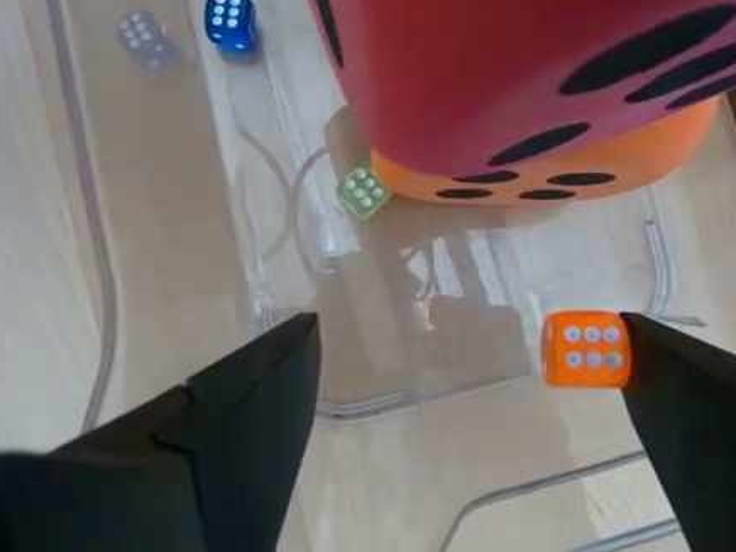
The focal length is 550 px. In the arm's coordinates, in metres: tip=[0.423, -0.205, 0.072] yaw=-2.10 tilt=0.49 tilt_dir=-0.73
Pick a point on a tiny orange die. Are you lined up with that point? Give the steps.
Tiny orange die: pixel (584, 334)
Spot straight below the gripper: (429, 325)
Offset right in the picture ≈ 0.016 m
Offset up in the picture ≈ 0.002 m
Picture right, in the arm's axes = (cos(yaw), sin(yaw)) = (cos(-2.10), sin(-2.10)) = (-0.505, -0.863)
Picture up, in the arm's axes = (-sin(yaw), cos(yaw)) = (0.863, -0.505)
Move = offset right × picture right + offset up × picture up = 0.016 × (-0.505, -0.863) + 0.002 × (0.863, -0.505) = (-0.006, -0.015) m
Goal = tip + move = (0.423, -0.205) + (-0.006, -0.015) = (0.417, -0.220) m
Length of the move = √((-0.006)² + (-0.015)²) = 0.016 m
Lined up (within 0.02 m)? 0.016 < 0.02, so yes
